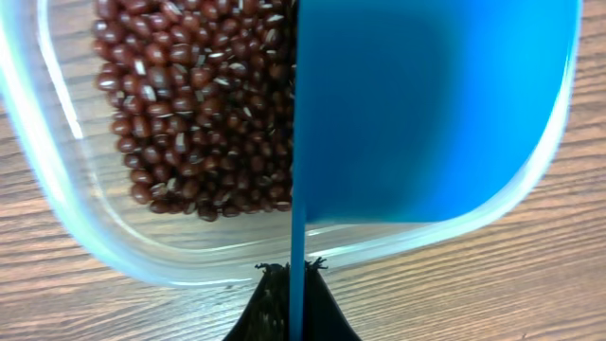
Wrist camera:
Query: Is it the spot at pixel (x=215, y=29) or the spot at pixel (x=28, y=140) that's farther from the camera?
A: the spot at pixel (x=28, y=140)
B: the spot at pixel (x=215, y=29)
Result: A
Query: Next, the distance between the spot at pixel (x=545, y=239) and the spot at pixel (x=186, y=95).
A: 15 inches
B: 4 inches
C: 6 inches
D: 9 inches
Result: D
Query: Depth reading at the spot at pixel (x=263, y=250)?
A: 7 inches
B: 5 inches
Result: A
Query: The spot at pixel (x=545, y=239) and the spot at pixel (x=270, y=105): which one is nearer to the camera?
A: the spot at pixel (x=545, y=239)
B: the spot at pixel (x=270, y=105)
Result: B
